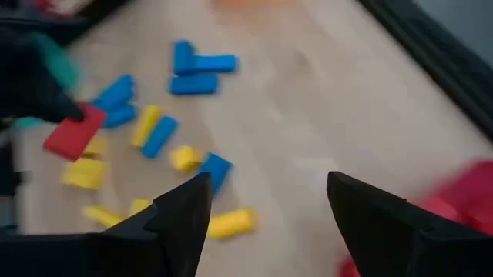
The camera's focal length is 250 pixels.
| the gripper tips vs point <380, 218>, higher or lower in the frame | higher |
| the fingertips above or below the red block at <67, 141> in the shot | below |
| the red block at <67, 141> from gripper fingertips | 9 inches |
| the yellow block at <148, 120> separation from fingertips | 15 inches |
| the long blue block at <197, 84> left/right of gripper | left |
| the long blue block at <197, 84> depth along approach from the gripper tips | 13 inches |
